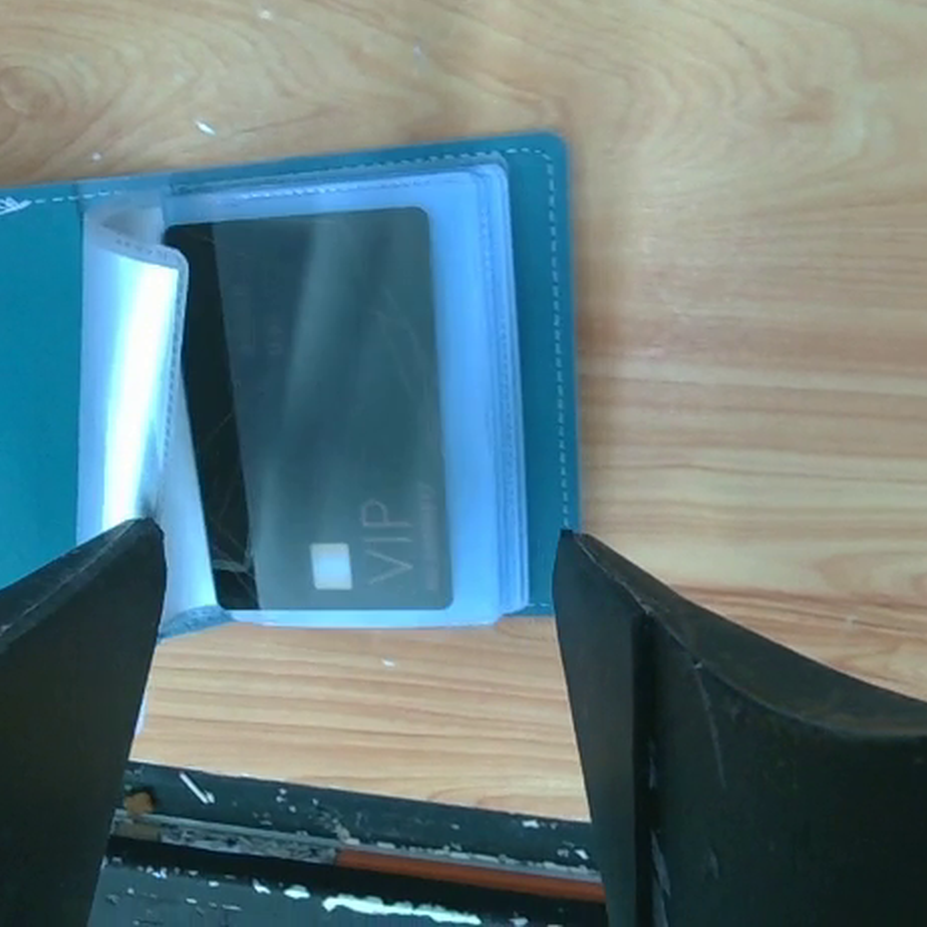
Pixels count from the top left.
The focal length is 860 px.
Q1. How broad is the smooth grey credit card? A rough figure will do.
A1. 5 cm.

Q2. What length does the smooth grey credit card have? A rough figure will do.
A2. 8 cm.

